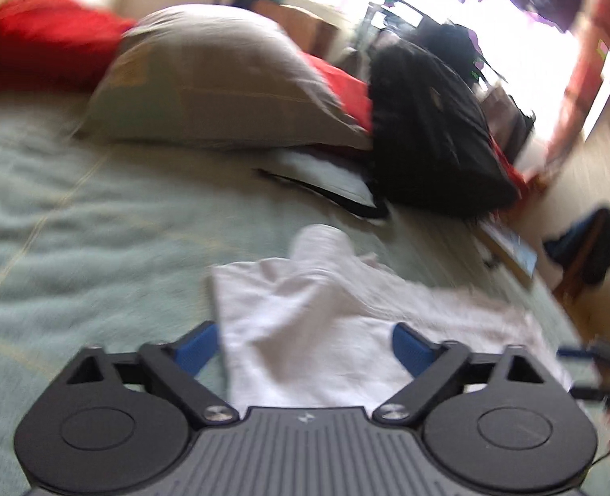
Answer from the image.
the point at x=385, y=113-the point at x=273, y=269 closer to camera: the point at x=273, y=269
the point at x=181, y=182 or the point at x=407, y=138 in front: the point at x=181, y=182
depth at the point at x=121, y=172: 27.9 cm
